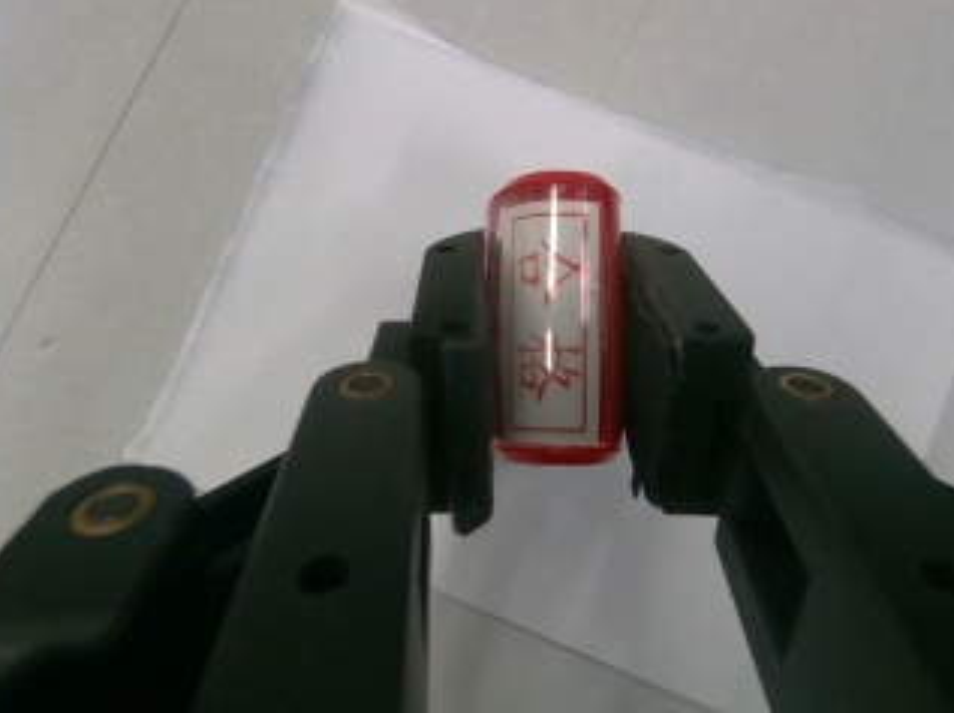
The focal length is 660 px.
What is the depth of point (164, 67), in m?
0.140
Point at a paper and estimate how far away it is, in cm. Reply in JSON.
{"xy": [774, 245], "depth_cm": 14.1}
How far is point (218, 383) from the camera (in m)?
0.134
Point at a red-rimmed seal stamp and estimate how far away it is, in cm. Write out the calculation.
Pixel: (555, 344)
Edges: (551, 172), (557, 461)
Apparent size = sqrt((557 - 551)^2 + (461 - 172)^2) = 289 px
True size ≈ 4.7 cm
Distance = focal length * true size / apparent size = 660 * 4.7 / 289 = 10.7 cm
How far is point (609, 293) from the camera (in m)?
0.105
